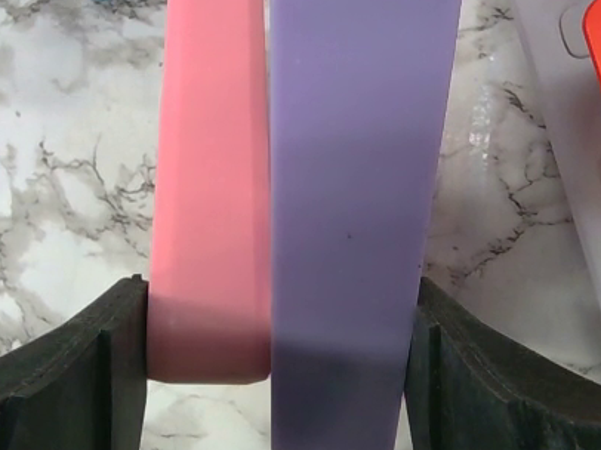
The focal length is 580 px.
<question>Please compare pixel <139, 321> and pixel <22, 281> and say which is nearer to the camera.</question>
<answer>pixel <139, 321></answer>
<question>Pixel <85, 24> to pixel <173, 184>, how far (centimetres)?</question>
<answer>roughly 22.3 cm</answer>
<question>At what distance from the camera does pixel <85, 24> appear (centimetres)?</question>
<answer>roughly 32.3 cm</answer>
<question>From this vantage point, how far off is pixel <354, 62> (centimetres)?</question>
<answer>roughly 9.3 cm</answer>
